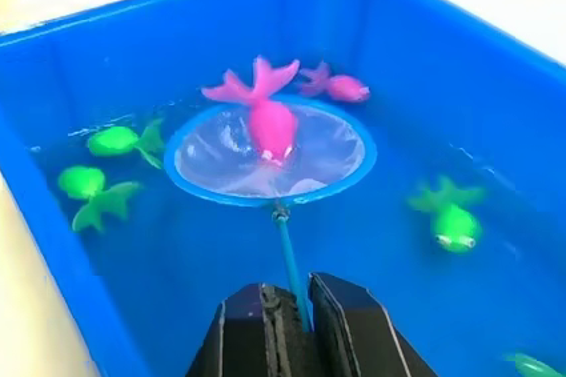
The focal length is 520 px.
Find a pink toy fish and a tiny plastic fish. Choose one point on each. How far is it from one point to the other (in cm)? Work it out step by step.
Pink toy fish: at (344, 88), depth ≈ 27.4 cm
Tiny plastic fish: at (456, 228), depth ≈ 21.6 cm
Gap in the image plane ≈ 8.5 cm
Depth gap = 27.4 - 21.6 = 5.8 cm
Distance = √(gap in the image plane² + depth gap²) = √(8.5² + 5.8²) = 10.3 cm
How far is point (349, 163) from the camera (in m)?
0.183
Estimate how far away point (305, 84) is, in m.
0.283
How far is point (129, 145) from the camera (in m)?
0.249
